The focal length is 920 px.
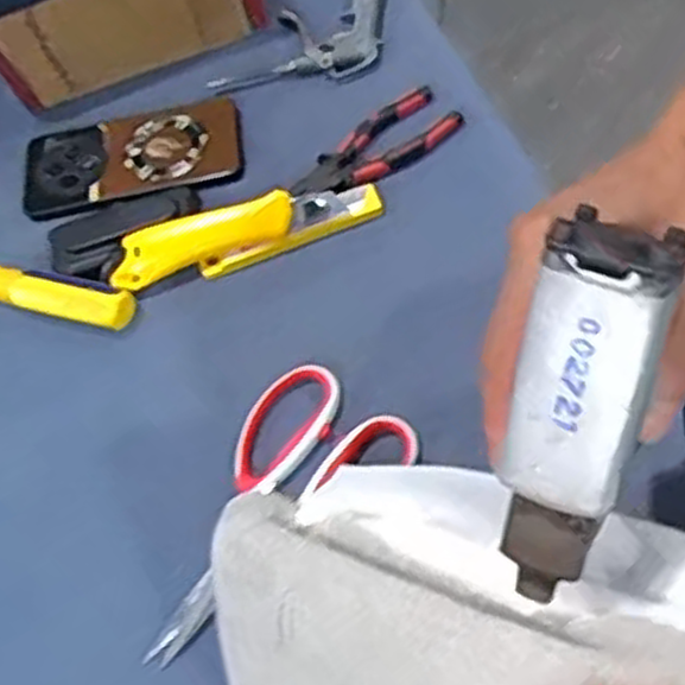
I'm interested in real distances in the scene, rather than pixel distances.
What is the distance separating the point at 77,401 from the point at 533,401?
16.72 inches

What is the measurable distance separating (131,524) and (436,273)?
25.4cm

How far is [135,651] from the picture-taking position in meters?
0.55

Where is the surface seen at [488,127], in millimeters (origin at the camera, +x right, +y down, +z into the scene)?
(112, -165, 686)

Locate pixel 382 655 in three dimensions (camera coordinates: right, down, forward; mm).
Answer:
(17, 121, 369)

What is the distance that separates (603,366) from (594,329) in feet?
0.04

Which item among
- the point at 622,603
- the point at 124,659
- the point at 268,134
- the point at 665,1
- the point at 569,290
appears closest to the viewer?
the point at 569,290

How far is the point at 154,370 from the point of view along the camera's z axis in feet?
2.11

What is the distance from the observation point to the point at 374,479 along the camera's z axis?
407 millimetres

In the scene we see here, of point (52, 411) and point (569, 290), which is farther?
point (52, 411)

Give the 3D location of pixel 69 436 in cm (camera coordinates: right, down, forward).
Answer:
(-17.4, 5.9, 62.8)

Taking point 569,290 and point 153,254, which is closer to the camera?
point 569,290

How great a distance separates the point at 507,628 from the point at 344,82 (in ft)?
1.63

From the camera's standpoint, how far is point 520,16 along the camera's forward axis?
171.5cm

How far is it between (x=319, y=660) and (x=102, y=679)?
198 millimetres

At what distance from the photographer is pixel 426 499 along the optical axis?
1.287ft

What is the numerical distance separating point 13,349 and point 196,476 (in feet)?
0.55

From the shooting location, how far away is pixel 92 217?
0.70 meters

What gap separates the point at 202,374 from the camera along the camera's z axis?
25.02 inches

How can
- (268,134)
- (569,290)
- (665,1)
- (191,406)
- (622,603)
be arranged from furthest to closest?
(665,1) > (268,134) > (191,406) > (622,603) > (569,290)

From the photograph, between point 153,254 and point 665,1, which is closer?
point 153,254

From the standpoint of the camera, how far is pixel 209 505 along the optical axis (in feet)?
1.91

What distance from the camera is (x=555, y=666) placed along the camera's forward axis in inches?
13.15
